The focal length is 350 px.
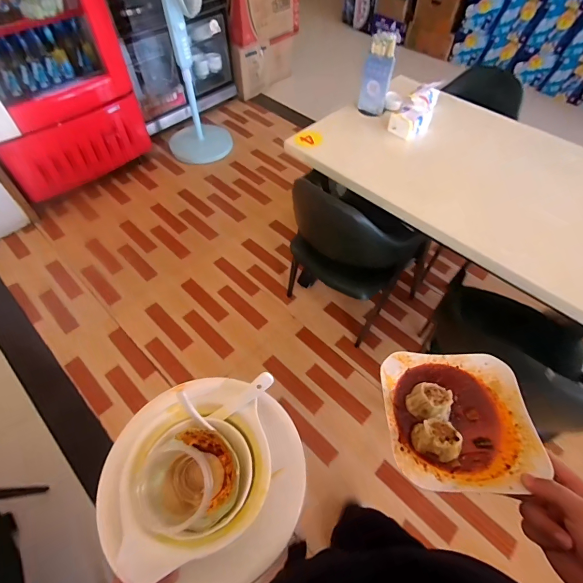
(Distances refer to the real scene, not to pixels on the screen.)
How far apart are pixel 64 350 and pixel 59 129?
1225mm

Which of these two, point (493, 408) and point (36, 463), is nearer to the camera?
point (493, 408)

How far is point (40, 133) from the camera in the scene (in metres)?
1.867

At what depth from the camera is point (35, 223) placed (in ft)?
7.003

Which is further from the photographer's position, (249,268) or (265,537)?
(249,268)

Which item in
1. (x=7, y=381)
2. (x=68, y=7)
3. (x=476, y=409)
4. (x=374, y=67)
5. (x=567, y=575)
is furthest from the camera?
(x=68, y=7)

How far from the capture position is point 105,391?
1514mm

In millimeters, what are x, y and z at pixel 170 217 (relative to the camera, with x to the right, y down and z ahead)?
(-743, -455, 2154)

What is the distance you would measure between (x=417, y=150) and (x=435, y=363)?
102.4 centimetres

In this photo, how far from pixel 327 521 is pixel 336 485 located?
12.0 centimetres

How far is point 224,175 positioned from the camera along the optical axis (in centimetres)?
240.8

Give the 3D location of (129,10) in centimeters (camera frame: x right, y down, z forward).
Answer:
(-98.1, -169.7, 212.2)

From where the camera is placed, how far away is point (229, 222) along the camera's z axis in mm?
2164

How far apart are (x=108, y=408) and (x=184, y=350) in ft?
1.245

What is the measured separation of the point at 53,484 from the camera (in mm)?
1316

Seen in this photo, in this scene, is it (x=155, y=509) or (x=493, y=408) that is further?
(x=493, y=408)

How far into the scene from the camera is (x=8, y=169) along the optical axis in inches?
75.57

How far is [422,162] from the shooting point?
4.254ft

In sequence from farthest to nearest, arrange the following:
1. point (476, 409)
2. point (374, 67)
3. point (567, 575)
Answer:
point (374, 67) > point (476, 409) > point (567, 575)

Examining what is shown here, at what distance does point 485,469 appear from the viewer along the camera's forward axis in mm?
392

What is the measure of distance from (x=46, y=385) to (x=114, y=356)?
333 millimetres

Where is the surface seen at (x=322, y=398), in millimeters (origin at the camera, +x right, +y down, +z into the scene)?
(131, 448, 1473)

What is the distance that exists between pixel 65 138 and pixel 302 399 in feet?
6.280
